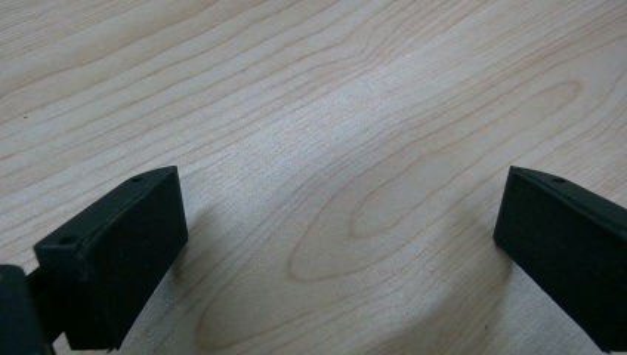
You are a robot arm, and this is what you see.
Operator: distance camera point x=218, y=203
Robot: ~10.1 centimeters
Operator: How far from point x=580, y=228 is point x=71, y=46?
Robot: ~17.4 centimeters
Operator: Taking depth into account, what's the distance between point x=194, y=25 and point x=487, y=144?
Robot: ~12.1 centimeters
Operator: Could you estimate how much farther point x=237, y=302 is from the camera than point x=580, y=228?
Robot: ~2.6 centimeters
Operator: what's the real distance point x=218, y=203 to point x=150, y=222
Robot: ~3.2 centimeters
